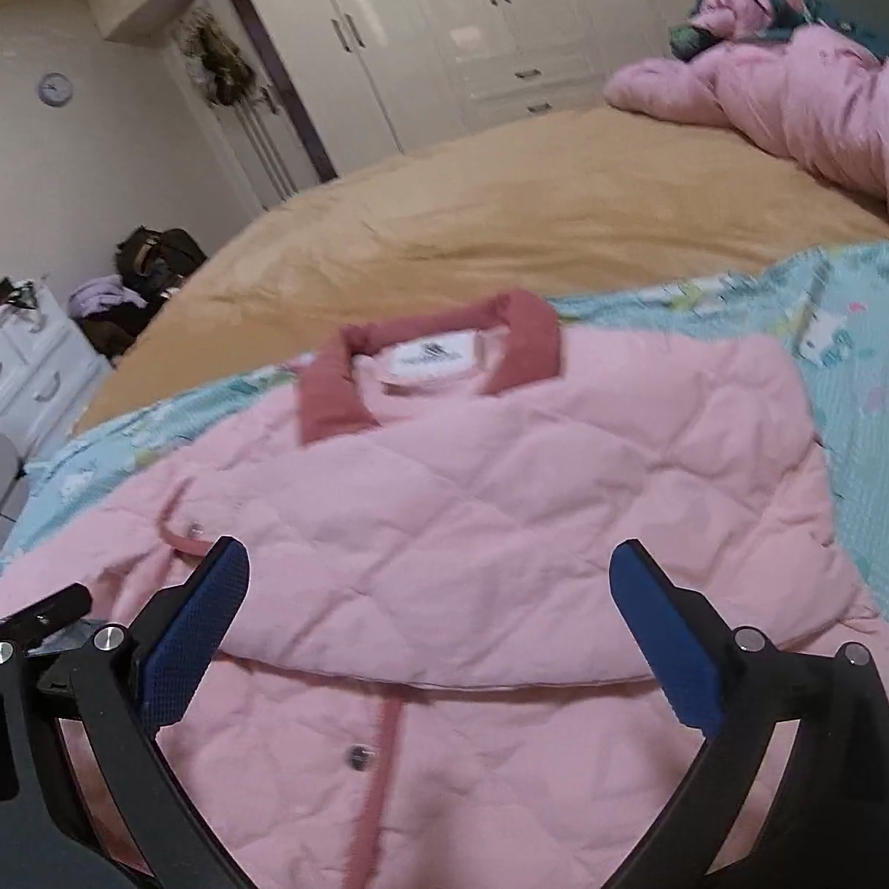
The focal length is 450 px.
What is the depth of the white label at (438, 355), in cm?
40.5
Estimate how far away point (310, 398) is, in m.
0.379
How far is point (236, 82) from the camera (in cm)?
200.2
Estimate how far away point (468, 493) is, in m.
0.237
